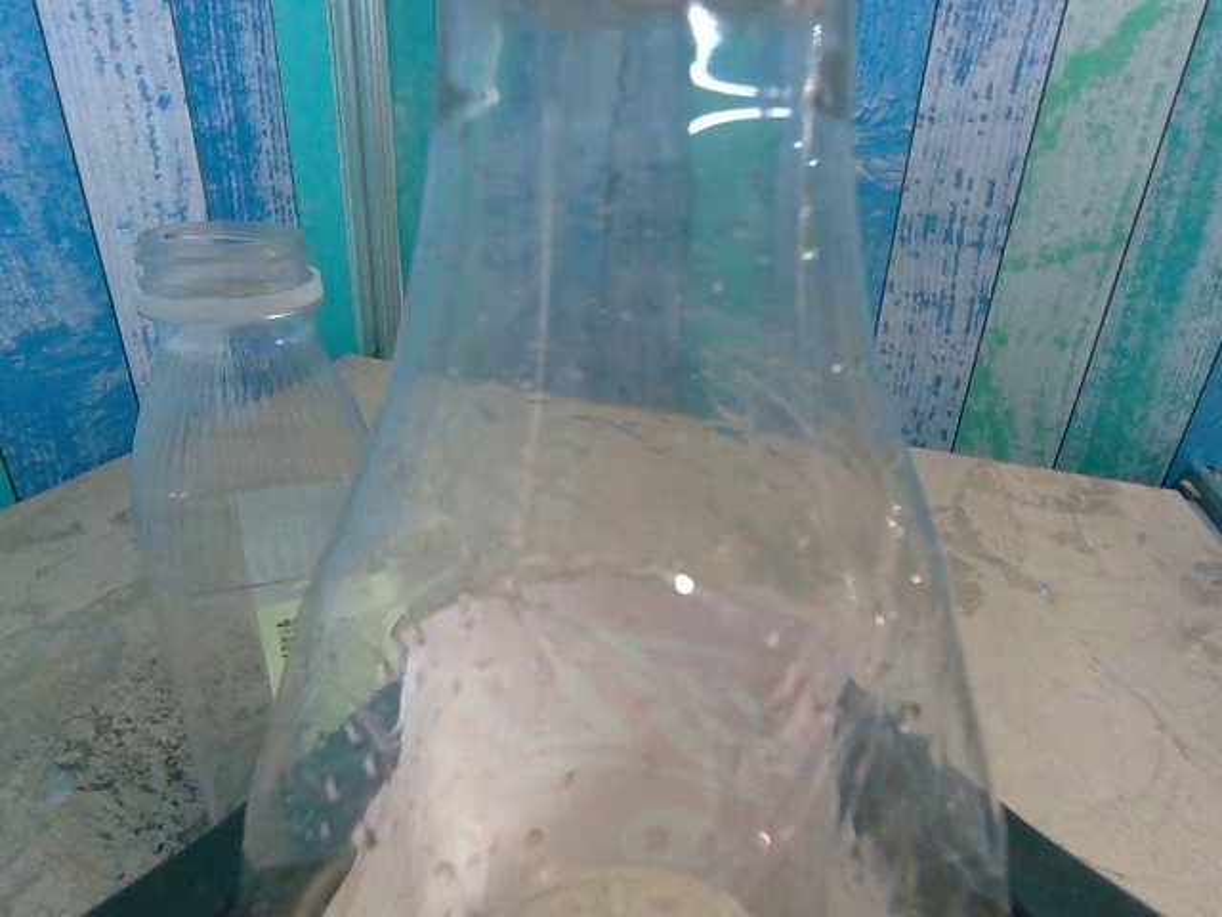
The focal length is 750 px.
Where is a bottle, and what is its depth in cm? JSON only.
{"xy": [252, 425], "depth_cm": 17.2}
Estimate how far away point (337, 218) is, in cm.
69.5
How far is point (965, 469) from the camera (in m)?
0.55
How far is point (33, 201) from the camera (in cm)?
44.2
